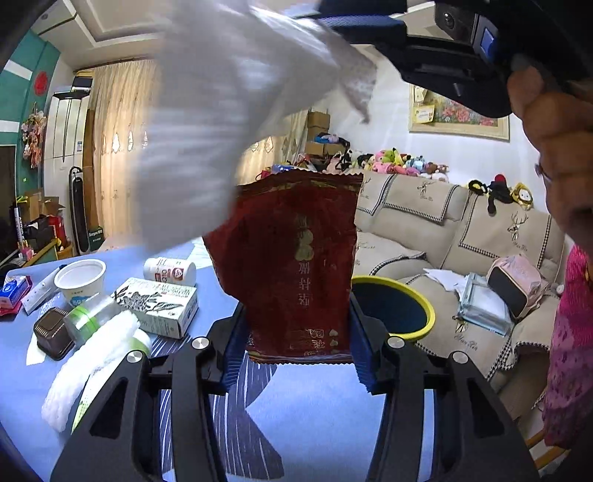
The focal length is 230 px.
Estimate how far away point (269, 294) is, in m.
0.104
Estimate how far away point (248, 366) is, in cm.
21.8
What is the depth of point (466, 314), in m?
0.688
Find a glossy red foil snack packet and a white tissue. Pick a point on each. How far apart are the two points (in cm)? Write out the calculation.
Glossy red foil snack packet: at (282, 253), depth ≈ 9.9 cm
White tissue: at (114, 332), depth ≈ 14.5 cm
Offset across the image ≈ 17.3 cm
Depth offset = 14.5 − 9.9 = 4.6 cm
Total distance = √(offset across the image² + depth offset²) = √(17.3² + 4.6²) = 17.9 cm
